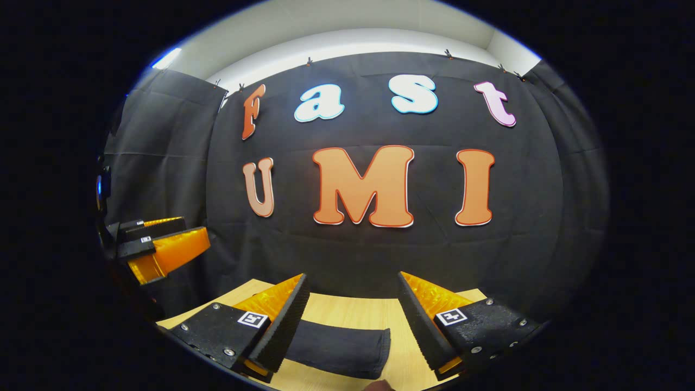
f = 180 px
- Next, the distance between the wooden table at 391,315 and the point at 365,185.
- approx. 22.2 in
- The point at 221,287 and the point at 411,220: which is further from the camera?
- the point at 221,287
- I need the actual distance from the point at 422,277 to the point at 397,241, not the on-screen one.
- approx. 8.4 in
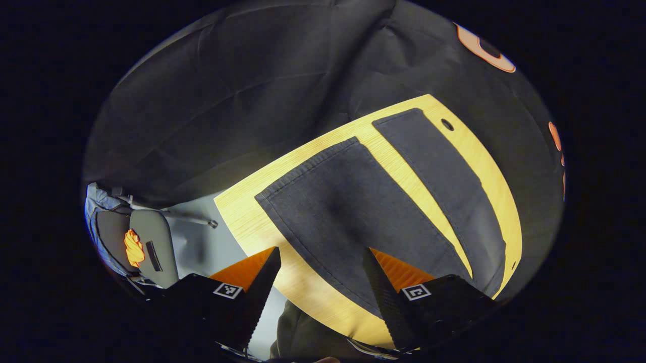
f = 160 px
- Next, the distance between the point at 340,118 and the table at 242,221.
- approx. 36.3 in
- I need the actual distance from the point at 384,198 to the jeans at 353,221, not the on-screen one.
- approx. 2.7 in
